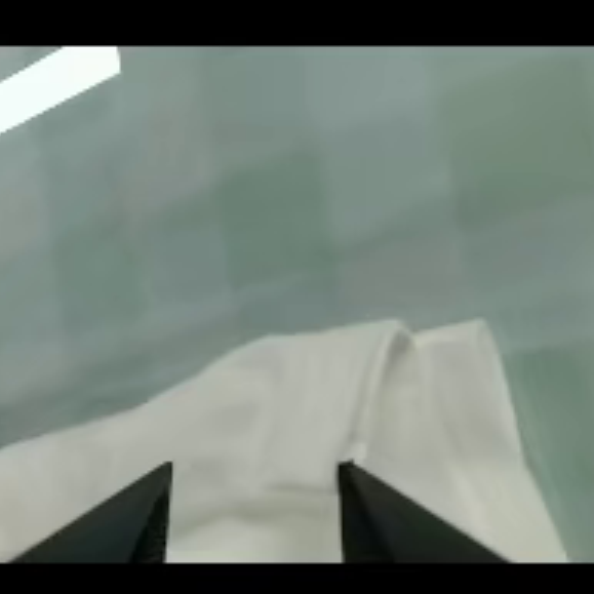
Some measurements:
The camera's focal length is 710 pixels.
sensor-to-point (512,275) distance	20.7 cm
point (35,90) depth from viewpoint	28.4 cm
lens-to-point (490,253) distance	21.0 cm
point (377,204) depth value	22.5 cm
